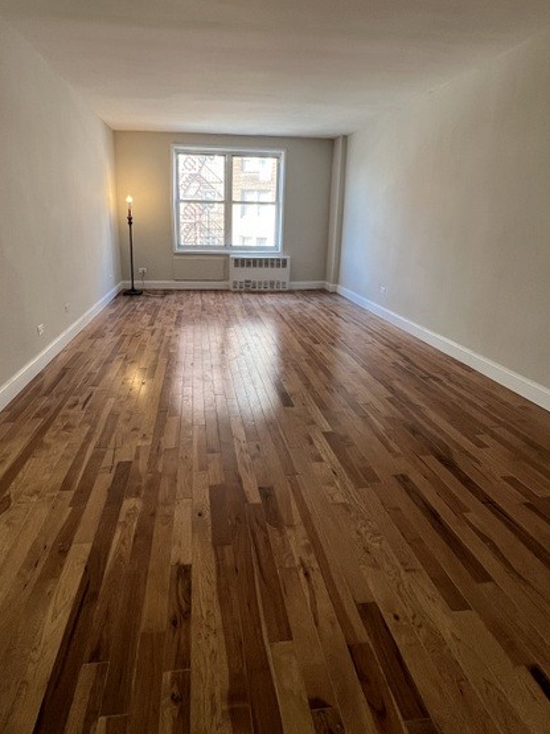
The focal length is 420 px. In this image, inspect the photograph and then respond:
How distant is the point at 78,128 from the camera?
4030 mm

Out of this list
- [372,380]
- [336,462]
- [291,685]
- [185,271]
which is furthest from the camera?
[185,271]

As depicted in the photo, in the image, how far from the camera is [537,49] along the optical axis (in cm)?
273

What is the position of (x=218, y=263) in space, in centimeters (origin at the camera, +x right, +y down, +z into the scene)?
(-95, -173, 663)

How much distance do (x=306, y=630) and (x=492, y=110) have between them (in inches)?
147

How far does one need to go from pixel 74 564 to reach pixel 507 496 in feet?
6.06

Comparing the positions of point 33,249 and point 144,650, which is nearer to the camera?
point 144,650

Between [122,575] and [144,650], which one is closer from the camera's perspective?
[144,650]

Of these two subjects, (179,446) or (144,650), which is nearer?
(144,650)

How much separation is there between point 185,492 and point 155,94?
4.00 meters

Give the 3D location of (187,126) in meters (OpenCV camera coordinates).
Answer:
(-1.25, -3.41, 5.43)

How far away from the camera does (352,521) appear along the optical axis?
71.7 inches

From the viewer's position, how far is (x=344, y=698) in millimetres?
1189

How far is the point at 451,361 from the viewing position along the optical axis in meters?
3.83

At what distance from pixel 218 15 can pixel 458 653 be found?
3235 mm

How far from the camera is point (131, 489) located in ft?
6.31

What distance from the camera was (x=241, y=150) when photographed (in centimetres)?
616

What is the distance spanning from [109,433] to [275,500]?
1.07 meters

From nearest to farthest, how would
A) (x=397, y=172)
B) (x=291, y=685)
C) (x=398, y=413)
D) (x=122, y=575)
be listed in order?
1. (x=291, y=685)
2. (x=122, y=575)
3. (x=398, y=413)
4. (x=397, y=172)

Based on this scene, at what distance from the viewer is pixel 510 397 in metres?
3.13

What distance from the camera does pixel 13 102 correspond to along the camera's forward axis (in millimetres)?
2528

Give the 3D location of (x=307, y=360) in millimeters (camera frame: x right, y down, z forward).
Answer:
(267, -88, 3702)

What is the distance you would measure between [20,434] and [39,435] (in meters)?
0.11
